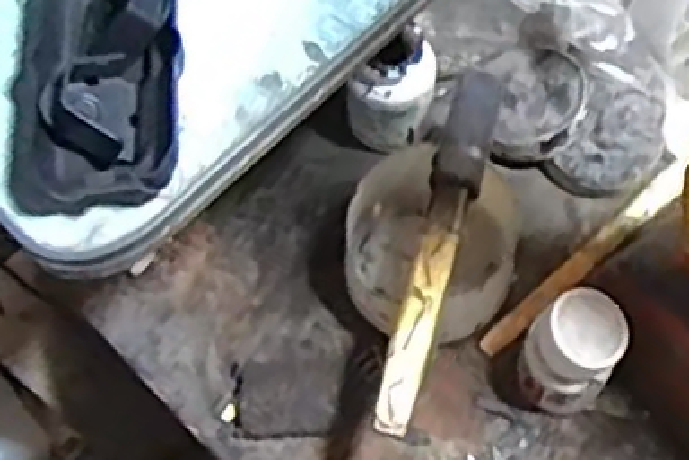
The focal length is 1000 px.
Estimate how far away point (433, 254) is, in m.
0.479
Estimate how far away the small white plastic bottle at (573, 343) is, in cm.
48.2
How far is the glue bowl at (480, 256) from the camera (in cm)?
52.6
